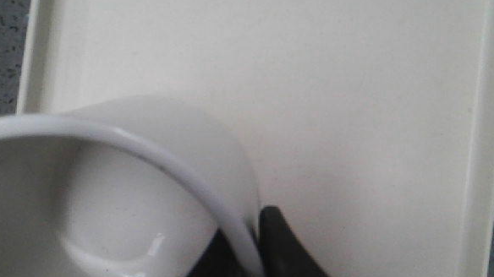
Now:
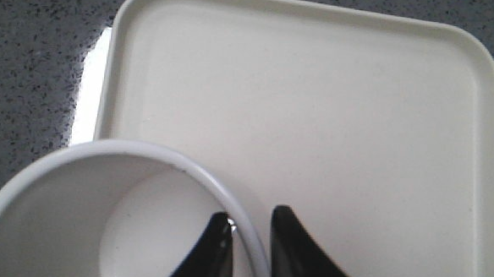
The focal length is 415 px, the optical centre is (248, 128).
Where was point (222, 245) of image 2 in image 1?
on the gripper
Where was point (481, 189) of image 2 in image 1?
[485, 86]
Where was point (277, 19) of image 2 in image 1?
out of view
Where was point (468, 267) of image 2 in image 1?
[460, 169]
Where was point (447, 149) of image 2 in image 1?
[452, 41]
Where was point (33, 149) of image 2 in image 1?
out of view
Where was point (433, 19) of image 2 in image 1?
out of view
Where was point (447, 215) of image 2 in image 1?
[444, 114]
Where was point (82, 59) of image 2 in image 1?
out of view
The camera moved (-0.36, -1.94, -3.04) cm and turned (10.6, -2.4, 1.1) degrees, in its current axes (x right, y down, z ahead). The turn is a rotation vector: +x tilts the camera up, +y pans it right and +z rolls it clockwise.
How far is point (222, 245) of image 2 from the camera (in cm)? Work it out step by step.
Same point in image 1: it moves with the camera, so can't triangulate
Depth by eye ≈ 9.2 cm
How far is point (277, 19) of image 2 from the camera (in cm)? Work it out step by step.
Same point in image 1: out of view, so can't triangulate
Depth by eye ≈ 24.1 cm
